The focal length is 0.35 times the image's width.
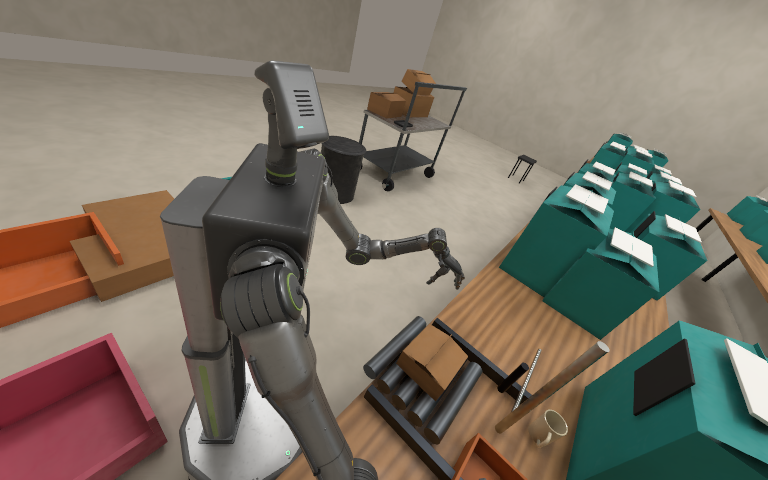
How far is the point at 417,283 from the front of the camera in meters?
2.737

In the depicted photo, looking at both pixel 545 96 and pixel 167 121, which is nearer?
pixel 167 121

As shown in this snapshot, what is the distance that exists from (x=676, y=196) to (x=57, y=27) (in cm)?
955.3

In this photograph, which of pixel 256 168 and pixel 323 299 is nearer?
pixel 256 168

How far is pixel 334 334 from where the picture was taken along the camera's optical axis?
6.837ft

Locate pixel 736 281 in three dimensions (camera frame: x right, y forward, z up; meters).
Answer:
(5.192, 4.269, -0.611)

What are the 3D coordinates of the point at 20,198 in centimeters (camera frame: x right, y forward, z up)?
(-287.1, 228.9, 32.8)

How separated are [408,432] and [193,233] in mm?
821

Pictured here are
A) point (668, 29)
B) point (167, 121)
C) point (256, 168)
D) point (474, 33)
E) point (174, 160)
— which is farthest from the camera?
point (474, 33)

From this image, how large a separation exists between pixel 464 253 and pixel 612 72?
588.7 cm

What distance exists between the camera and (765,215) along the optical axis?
11.212 feet

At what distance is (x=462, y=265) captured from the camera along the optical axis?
3.151 m

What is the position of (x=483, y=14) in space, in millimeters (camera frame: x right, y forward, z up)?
(2438, 7103, 5526)

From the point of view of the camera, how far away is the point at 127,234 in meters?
2.066

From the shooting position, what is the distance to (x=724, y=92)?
517.9 centimetres

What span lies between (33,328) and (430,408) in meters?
2.208

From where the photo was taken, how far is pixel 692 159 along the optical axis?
5689mm

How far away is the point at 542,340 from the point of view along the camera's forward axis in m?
1.429

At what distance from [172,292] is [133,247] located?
0.405 metres

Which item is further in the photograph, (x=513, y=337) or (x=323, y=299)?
(x=323, y=299)

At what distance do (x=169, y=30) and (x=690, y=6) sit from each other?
10.237m

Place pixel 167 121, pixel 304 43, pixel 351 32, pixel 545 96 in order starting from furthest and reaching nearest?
pixel 351 32, pixel 304 43, pixel 545 96, pixel 167 121

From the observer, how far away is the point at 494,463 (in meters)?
0.899
